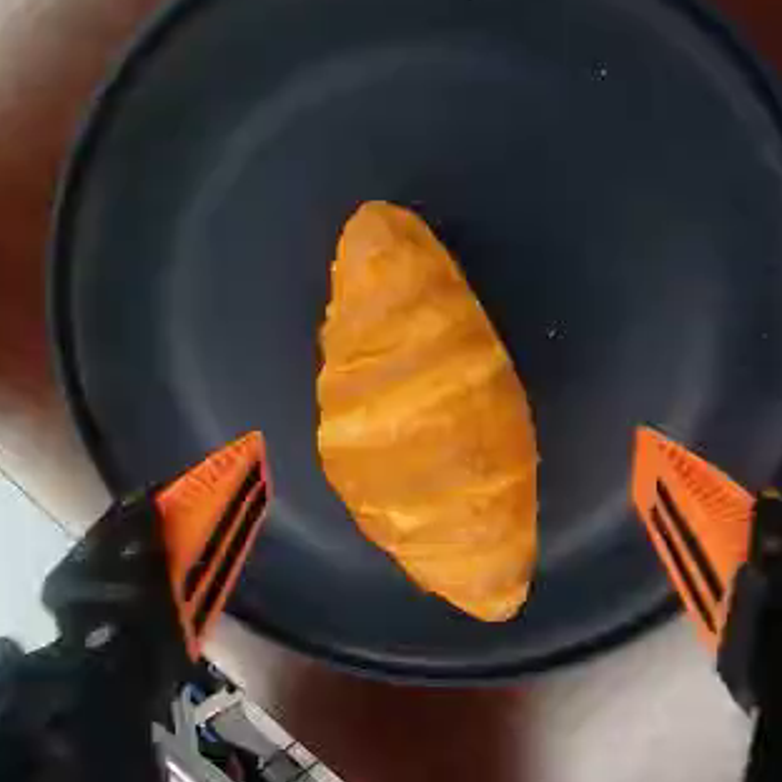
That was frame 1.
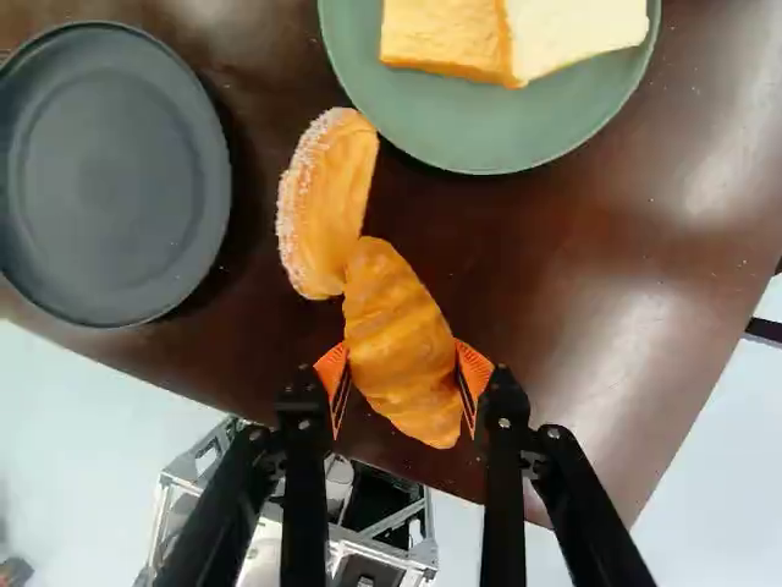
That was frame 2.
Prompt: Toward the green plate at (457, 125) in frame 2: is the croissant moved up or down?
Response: up

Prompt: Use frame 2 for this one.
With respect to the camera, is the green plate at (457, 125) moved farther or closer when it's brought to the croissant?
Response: closer

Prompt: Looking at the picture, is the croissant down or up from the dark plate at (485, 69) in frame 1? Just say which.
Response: down

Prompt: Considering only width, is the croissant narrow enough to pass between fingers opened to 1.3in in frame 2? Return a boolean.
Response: false

